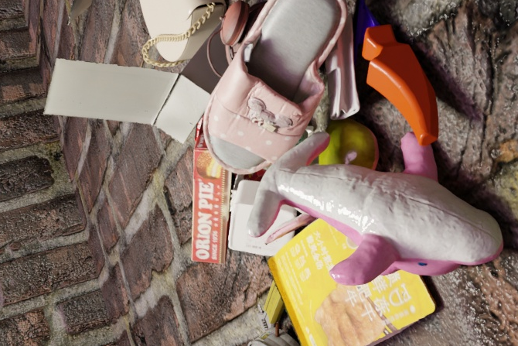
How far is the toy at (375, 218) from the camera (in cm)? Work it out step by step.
Edge pixels: (247, 226), (499, 226)
Actual size ≈ 26.4 cm
Size in pixels = 499 - 247 = 252 px
Focal length ≈ 710 px
Distance = focal length · actual size / size in pixels = 710 · 26.4 / 252 = 74.4 cm
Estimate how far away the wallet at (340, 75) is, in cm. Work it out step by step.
Edge pixels: (346, 22), (354, 115)
Actual size ≈ 10.7 cm
Size in pixels = √((354 - 346)² + (115 - 22)²) = 93 px
Distance = focal length · actual size / size in pixels = 710 · 10.7 / 93 = 81.7 cm
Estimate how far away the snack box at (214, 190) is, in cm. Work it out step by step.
Edge pixels: (201, 118), (196, 261)
Actual size ≈ 23.0 cm
Size in pixels = √((201 - 196)² + (261 - 118)²) = 143 px
Distance = focal length · actual size / size in pixels = 710 · 23.0 / 143 = 114.2 cm
